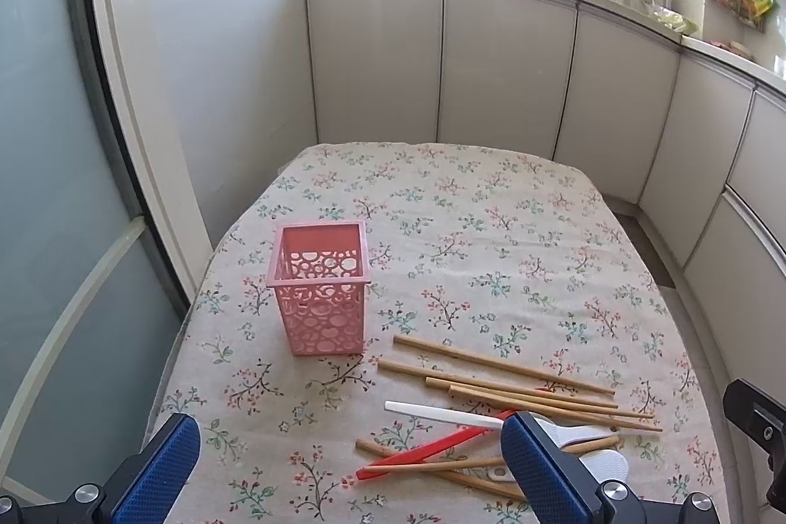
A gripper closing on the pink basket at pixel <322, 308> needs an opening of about 7 centimetres.
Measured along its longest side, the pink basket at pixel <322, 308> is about 12 centimetres.
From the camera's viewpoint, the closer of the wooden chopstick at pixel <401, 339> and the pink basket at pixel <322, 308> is the pink basket.
